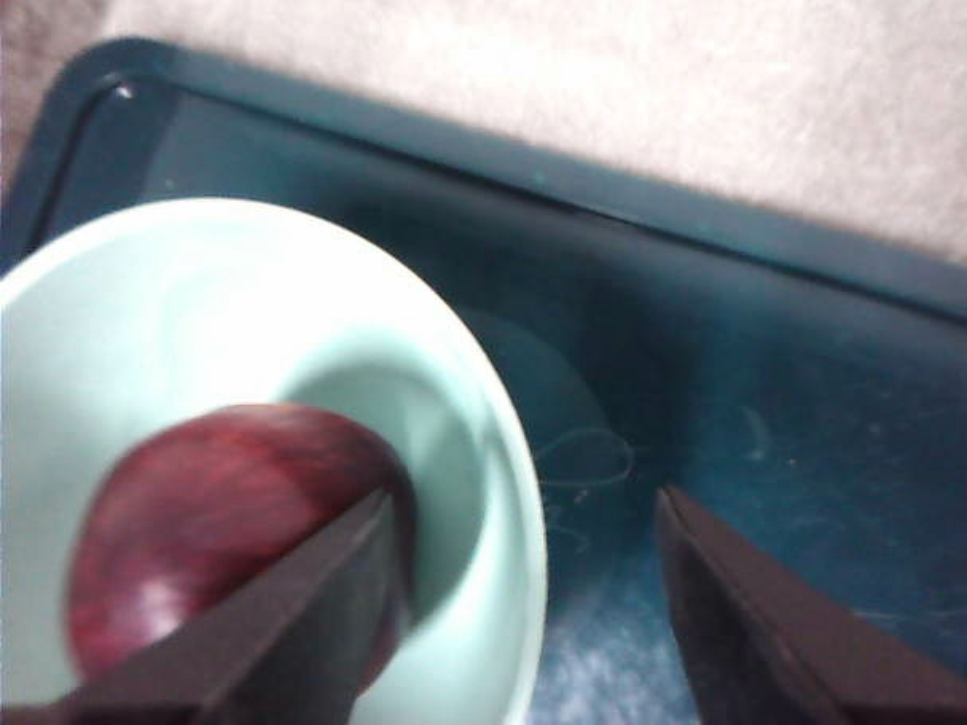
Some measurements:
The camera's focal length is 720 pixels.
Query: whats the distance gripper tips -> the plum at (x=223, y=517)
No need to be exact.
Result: 5 cm.
